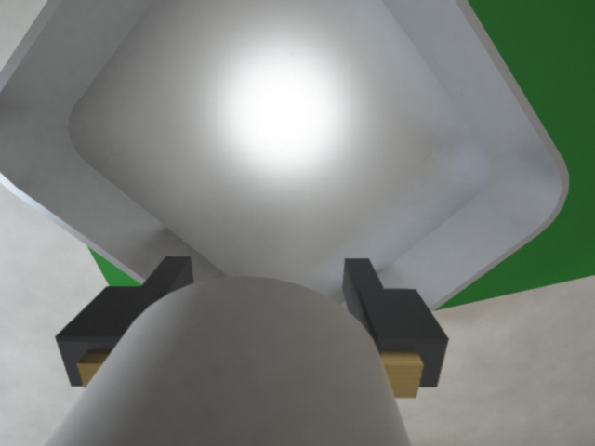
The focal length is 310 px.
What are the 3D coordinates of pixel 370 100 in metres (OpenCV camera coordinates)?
(0.056, -0.093, 0.236)

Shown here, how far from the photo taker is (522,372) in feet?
1.175

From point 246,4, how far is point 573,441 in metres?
0.629

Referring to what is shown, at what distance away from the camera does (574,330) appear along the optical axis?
338 millimetres

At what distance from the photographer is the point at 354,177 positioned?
10.13 inches

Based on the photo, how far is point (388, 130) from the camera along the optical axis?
0.802 feet

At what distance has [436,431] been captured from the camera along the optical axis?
0.389 meters

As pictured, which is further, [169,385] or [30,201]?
[30,201]

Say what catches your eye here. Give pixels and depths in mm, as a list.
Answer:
- bin [279, 139]: 243 mm

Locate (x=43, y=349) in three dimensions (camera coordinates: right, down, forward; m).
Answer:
(-0.258, 0.129, 0.313)

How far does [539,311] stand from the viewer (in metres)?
0.327

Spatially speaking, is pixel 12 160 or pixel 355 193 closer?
pixel 12 160

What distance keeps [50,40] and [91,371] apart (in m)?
0.171

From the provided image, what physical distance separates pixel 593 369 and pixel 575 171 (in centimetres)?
25.9

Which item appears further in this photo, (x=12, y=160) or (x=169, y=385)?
(x=12, y=160)

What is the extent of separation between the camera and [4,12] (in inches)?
8.22

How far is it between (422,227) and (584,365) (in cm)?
28.7

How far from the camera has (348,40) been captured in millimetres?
220
